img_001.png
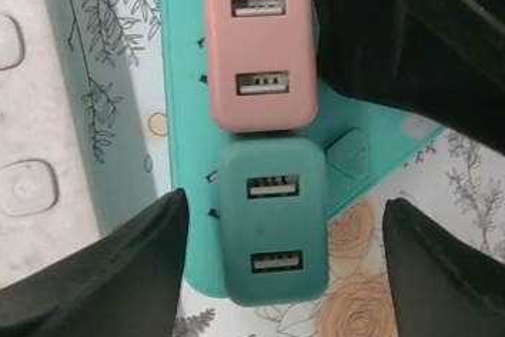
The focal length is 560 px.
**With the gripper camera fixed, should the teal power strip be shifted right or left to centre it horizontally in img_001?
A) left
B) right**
A

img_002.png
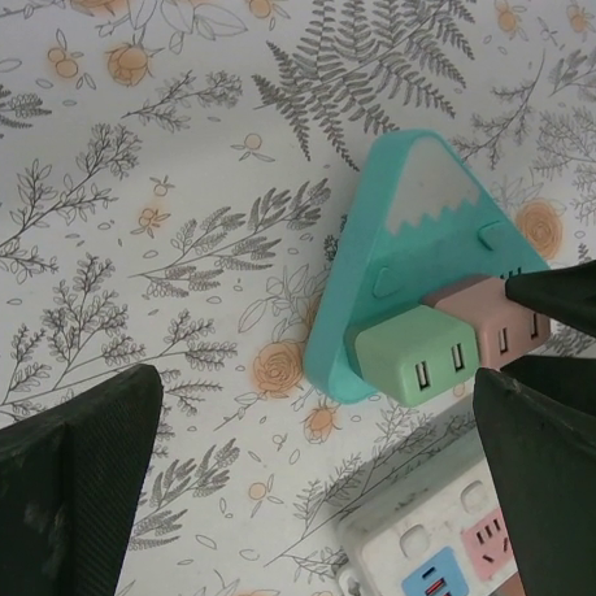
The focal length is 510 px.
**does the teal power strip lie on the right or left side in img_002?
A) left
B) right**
B

